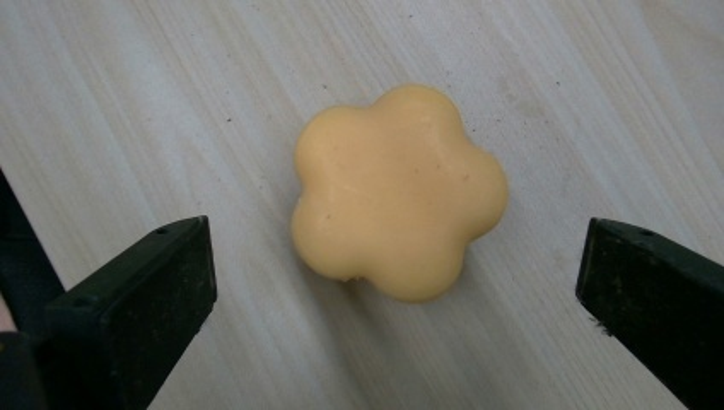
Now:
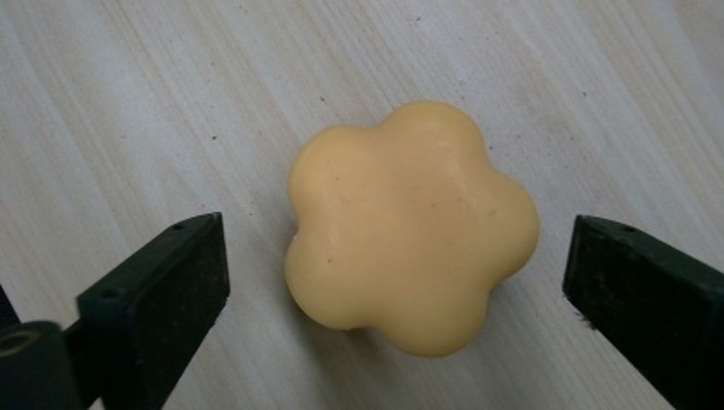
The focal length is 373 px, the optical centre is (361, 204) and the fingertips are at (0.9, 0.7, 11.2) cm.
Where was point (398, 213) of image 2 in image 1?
[386, 177]
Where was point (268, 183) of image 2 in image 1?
[276, 160]
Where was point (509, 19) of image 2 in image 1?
[492, 17]
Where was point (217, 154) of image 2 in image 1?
[232, 134]
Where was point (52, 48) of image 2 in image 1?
[88, 41]
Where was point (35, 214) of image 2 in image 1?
[72, 186]
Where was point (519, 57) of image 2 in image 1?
[500, 50]
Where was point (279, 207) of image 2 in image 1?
[285, 181]
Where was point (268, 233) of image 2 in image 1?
[276, 203]
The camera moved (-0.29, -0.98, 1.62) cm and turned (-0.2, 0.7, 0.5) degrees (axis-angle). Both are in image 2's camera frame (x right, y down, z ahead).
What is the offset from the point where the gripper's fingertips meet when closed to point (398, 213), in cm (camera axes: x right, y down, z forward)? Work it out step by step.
Same point in image 1: (386, 177)
Lens distortion: small
Without the rotation = (386, 177) rotated by (0.2, -0.7, -0.5) degrees = (381, 176)
Parallax in y = 176 - 213 = -37 px
Pixels from centre = 176 - 204 = -28 px
Depth = (focal length * move down - pixels from centre * move ahead) / parallax = (373 * (-0.98) - (-28) * 1.62) / (-37) = (-365.54 - (-45.36)) / (-37) = -320.18 / (-37) = 8.7 cm
Right of the camera = (x - centre x) * depth / focal length = (398 - 361) * 8.7 / 373 = 0.9 cm
Down from the camera = (y - centre y) * depth / focal length = (213 - 204) * 8.7 / 373 = 0.2 cm
From the fingertips = (right, down, depth) - fingertips = (0.9, 0.2, 8.7) - (0.9, 0.7, 11.2) = (0.0, -0.5, -2.5) cm
Would closing now pinch that exact spot? maybe
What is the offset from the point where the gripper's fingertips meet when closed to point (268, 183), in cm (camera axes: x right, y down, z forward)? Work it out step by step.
Same point in image 1: (276, 160)
Lens distortion: small
Without the rotation = (276, 160) rotated by (0.2, -0.7, -0.5) degrees = (271, 159)
Parallax in y = 159 - 183 = -24 px
Pixels from centre = 159 - 204 = -45 px
Depth = (focal length * move down - pixels from centre * move ahead) / parallax = (373 * (-0.98) - (-45) * 1.62) / (-24) = (-365.54 - (-72.9)) / (-24) = -292.64 / (-24) = 12.2 cm
Right of the camera = (x - centre x) * depth / focal length = (268 - 361) * 12.2 / 373 = -3.0 cm
Down from the camera = (y - centre y) * depth / focal length = (183 - 204) * 12.2 / 373 = -0.7 cm
From the fingertips = (right, down, depth) - fingertips = (-3.0, -0.7, 12.2) - (0.9, 0.7, 11.2) = (-3.9, -1.4, 1.0) cm
Would closing now pinch that exact spot? maybe
